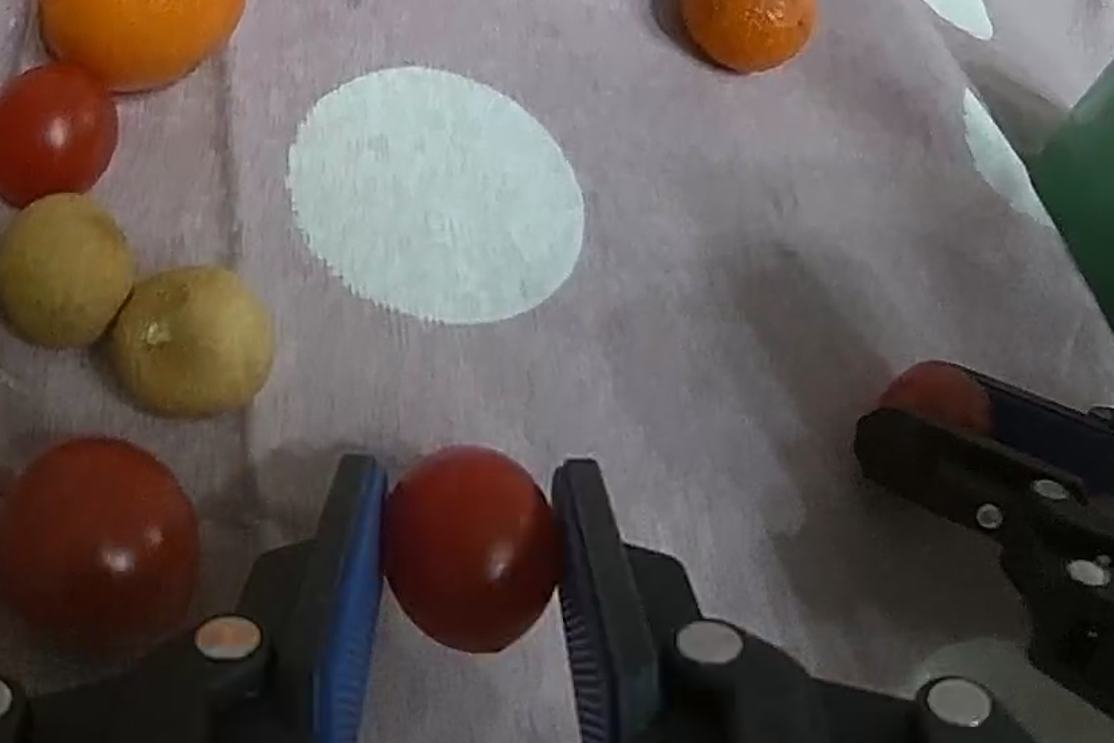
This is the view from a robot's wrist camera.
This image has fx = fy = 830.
Question: After turning this image a quarter turn clockwise, is the yellow fruit at <61, 262> below or above the red tomato at <473, 536>?
Options: above | below
Answer: above

Question: In a mirrored copy of this image, which would be further left, the red tomato at <473, 536> or the yellow fruit at <61, 262>?
Options: the yellow fruit | the red tomato
Answer: the red tomato

